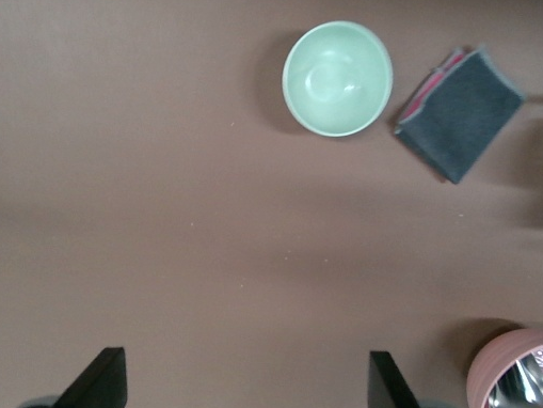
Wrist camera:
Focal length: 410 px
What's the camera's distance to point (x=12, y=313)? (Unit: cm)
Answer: 53.1 centimeters
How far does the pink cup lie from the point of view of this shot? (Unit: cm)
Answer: 57.2 centimeters
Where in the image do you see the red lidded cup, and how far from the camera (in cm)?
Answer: Not in frame
